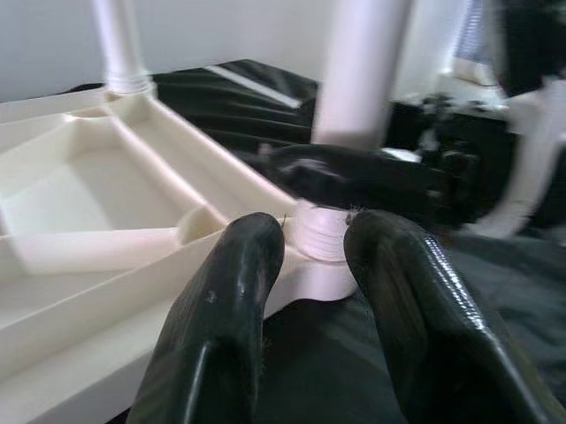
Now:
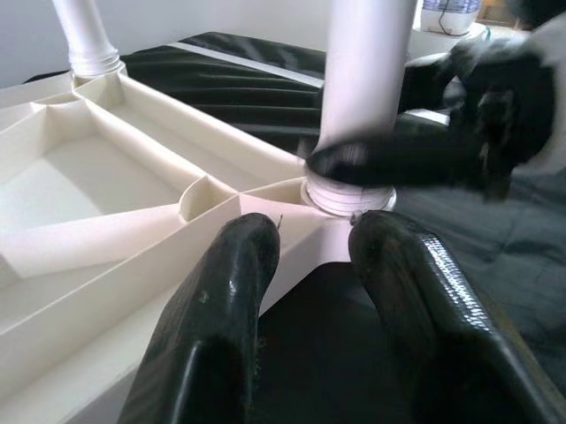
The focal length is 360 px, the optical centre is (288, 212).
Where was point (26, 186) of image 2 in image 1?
[46, 190]
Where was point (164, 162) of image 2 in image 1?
[173, 185]
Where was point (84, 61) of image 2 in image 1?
[117, 80]
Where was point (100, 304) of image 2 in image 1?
[90, 312]
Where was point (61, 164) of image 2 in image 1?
[81, 173]
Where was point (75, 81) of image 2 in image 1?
[106, 97]
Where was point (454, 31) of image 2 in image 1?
[482, 81]
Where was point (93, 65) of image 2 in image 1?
[124, 84]
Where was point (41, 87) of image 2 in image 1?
[76, 99]
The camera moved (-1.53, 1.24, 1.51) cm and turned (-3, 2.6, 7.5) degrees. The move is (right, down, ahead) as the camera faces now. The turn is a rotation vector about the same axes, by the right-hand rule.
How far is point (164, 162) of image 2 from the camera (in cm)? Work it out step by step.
Same point in image 1: (173, 185)
Lens distortion: small
Without the rotation = (173, 185) rotated by (3, -2.6, -7.5) degrees = (150, 182)
Disparity in y = 182 - 162 = 20 px
Pixels from centre = 182 - 212 = -30 px
Depth = (focal length * move down - pixels from centre * move ahead) / disparity = (360 * 1.24 - (-30) * 1.51) / 20 = (446.4 - (-45.3)) / 20 = 491.7 / 20 = 24.6 cm
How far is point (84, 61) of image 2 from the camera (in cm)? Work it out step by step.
Same point in image 1: (117, 80)
Lens distortion: small
Without the rotation = (117, 80) rotated by (3, -2.6, -7.5) degrees = (75, 81)
Disparity in y = 81 - 61 = 20 px
Pixels from centre = 81 - 212 = -131 px
Depth = (focal length * move down - pixels from centre * move ahead) / disparity = (360 * 1.24 - (-131) * 1.51) / 20 = (446.4 - (-197.81)) / 20 = 644.21 / 20 = 32.2 cm
